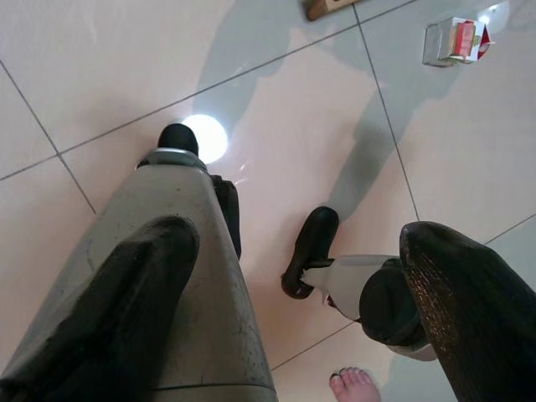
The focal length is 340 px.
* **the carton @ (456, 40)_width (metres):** 0.08
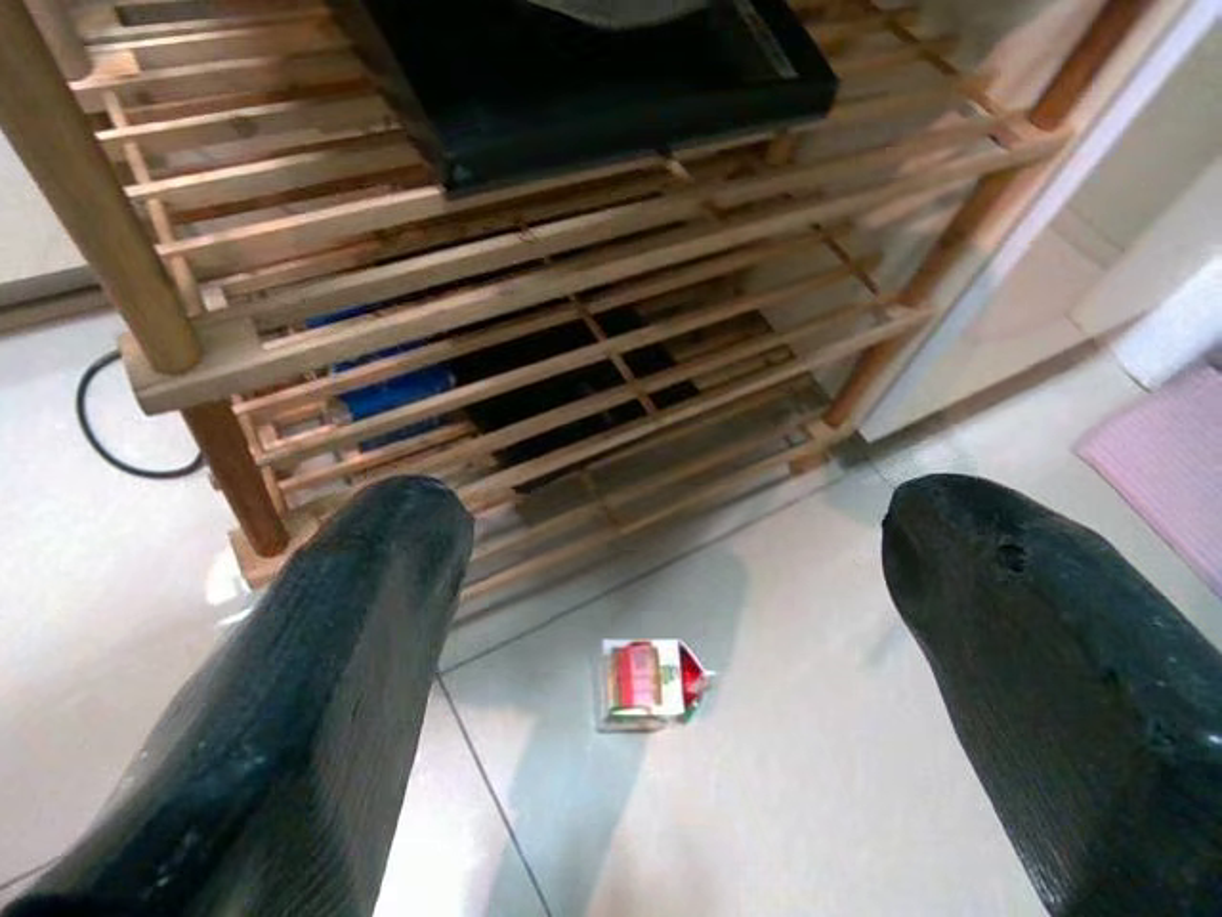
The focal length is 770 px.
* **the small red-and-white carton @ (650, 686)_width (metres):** 0.11
